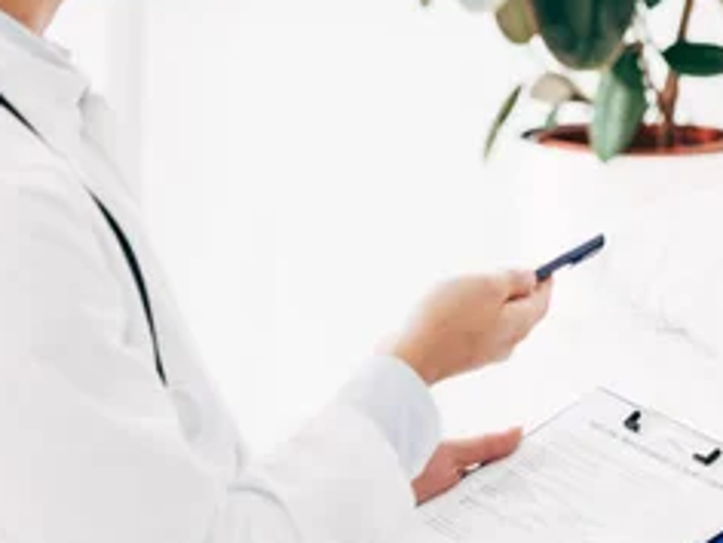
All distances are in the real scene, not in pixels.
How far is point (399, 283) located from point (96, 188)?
2090 millimetres

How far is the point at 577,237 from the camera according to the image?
8.73ft

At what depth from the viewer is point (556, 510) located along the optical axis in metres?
1.25

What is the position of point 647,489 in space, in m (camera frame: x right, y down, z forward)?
(0.20, 0.15, 1.25)

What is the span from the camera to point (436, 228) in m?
3.08

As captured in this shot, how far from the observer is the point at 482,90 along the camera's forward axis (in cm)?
302

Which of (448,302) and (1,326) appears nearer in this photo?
(1,326)

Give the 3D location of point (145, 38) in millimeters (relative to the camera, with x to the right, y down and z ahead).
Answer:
(-324, -352, 2711)

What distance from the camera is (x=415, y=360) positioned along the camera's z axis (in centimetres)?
111

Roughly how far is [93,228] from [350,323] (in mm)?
2147

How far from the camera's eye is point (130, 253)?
1.00m

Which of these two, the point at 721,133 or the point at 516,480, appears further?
the point at 721,133

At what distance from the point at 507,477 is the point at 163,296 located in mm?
377

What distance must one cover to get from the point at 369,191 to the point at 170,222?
37cm

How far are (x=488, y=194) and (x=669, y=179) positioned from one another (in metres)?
0.52

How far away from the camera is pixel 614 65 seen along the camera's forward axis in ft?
8.57

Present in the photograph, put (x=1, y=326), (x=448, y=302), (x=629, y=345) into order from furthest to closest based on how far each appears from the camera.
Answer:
(x=629, y=345) → (x=448, y=302) → (x=1, y=326)

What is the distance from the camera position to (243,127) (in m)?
2.98

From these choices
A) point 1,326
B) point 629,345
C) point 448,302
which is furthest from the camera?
point 629,345

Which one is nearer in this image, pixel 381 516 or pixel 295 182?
pixel 381 516

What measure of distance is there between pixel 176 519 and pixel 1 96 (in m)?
0.26

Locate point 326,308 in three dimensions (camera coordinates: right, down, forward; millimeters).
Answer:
(-59, 62, 3077)

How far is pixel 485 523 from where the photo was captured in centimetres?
125
